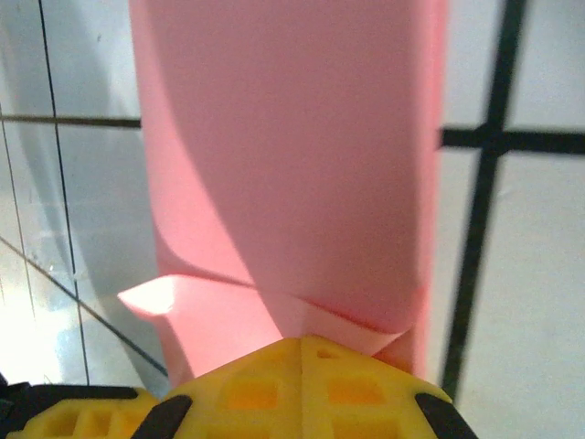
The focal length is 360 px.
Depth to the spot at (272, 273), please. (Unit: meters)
0.10

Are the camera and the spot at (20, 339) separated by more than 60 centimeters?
no

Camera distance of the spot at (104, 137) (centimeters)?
15

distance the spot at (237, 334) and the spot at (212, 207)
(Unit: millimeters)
40

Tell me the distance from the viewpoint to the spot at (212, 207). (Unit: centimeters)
11

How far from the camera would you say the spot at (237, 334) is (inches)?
4

